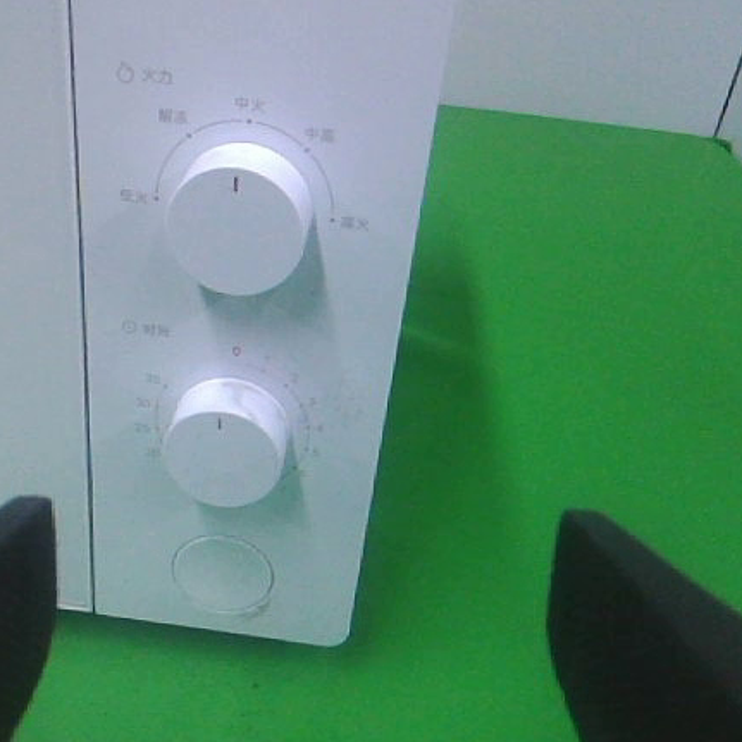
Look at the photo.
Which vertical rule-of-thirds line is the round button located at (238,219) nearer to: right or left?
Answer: left
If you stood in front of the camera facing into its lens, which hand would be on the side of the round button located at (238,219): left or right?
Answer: right
